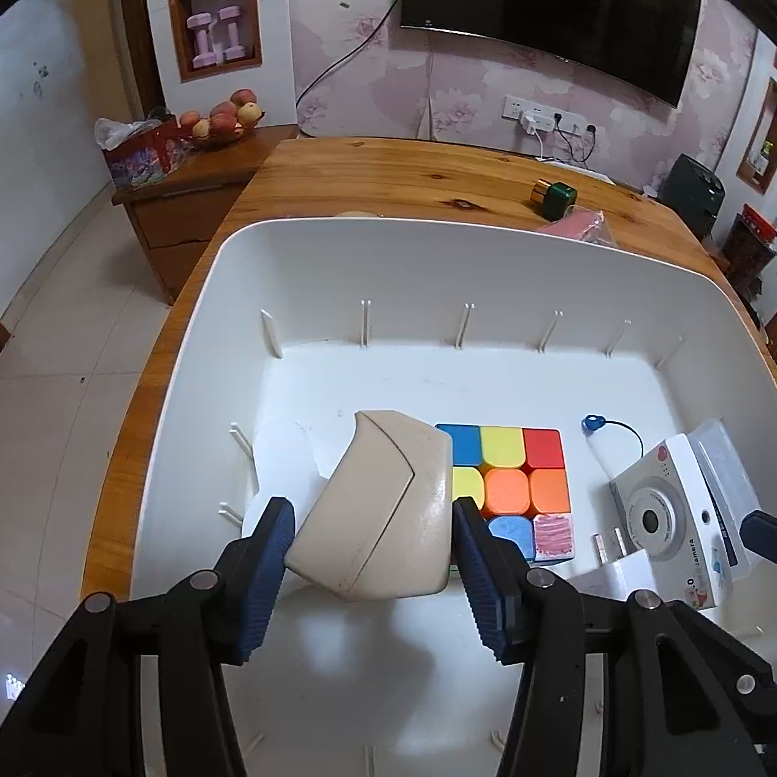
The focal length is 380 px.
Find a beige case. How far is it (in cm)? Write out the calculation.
Pixel: (380, 485)
Opposite edges: (327, 482), (450, 543)
Size in the image = √((450 − 327)² + (543 − 482)²) = 137 px
Real size ≈ 4.0 cm
Depth = focal length × real size / size in the image = 380 × 4.0 / 137 = 11.1 cm
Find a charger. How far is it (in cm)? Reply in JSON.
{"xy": [622, 568], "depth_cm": 12.0}
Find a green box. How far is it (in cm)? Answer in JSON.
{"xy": [555, 197], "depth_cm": 30.8}
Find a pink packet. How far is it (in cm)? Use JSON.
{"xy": [576, 224], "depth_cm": 26.8}
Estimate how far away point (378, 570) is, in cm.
9.9
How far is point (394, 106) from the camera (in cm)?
99.9
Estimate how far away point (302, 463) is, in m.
0.172
